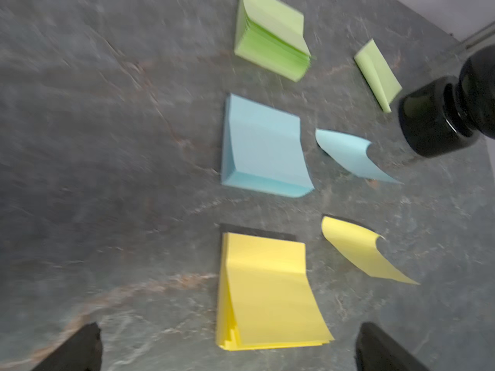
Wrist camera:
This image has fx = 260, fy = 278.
the pale blue page @ x=344, y=147 L-R distance from jaws (millimetres; positive means right): +135
tool tip to the pale blue page @ x=344, y=147 along axis (millimetres): 215
